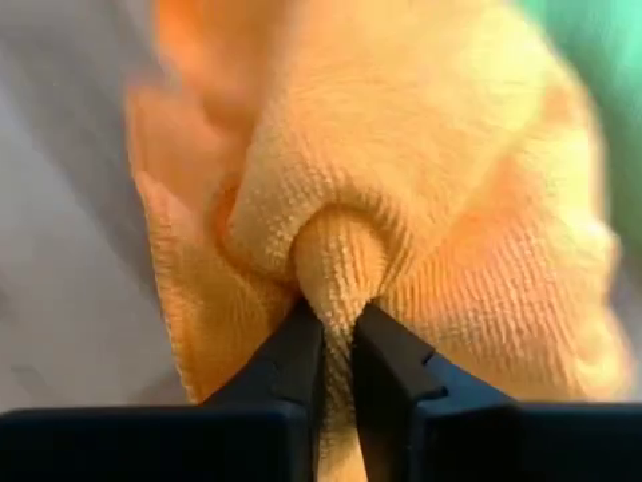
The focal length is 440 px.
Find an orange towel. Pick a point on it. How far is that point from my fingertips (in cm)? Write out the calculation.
Where the fingertips would meet: at (339, 316), depth ≈ 10.9 cm
Orange towel: at (364, 146), depth ≈ 9.6 cm
Ahead = object depth - fingertip depth = 9.6 - 10.9 = -1.3 cm
Right of the fingertips ≈ 0.4 cm
Down from the fingertips ≈ -4.0 cm
Total distance = √(ahead² + right² + down²) = √((-1.3)² + 0.4² + (-4.0)²) = 4.2 cm
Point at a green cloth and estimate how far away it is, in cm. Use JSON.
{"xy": [638, 44], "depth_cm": 15.7}
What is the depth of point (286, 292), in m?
0.104
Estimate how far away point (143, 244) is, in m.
0.171
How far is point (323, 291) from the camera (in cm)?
9.1
